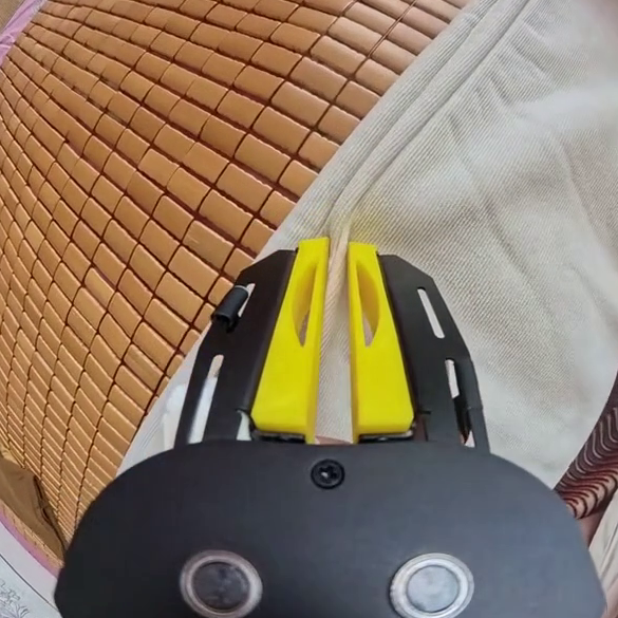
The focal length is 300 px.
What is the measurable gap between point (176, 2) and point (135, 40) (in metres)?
0.060

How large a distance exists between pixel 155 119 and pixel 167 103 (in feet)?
0.057

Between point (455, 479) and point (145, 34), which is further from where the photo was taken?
point (145, 34)

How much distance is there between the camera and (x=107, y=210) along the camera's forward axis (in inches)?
8.63

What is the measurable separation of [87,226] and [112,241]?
0.138 ft

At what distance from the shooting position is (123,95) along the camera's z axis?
20.3 cm

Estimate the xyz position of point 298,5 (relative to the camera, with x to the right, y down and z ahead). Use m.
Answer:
(-0.017, -0.254, 0.165)

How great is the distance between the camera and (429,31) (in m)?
0.151

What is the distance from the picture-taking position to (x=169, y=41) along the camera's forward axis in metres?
0.186

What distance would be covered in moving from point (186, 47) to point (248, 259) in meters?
0.207

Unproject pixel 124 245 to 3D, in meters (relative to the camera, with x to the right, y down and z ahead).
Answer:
(-0.153, -0.044, 0.216)

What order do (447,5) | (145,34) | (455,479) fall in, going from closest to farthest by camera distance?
(455,479) → (447,5) → (145,34)

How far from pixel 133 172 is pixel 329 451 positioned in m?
0.255

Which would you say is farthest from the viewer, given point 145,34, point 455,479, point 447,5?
point 145,34

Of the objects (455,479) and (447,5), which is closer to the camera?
(455,479)

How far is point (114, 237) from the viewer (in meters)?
0.219

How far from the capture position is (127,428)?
0.233 m

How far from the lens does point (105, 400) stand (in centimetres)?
23.8

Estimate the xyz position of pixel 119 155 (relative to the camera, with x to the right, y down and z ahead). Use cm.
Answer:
(-17.3, -12.4, 21.1)

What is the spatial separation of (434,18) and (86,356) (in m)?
0.430

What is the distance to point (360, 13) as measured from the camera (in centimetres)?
15.5

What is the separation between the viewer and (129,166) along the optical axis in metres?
0.210
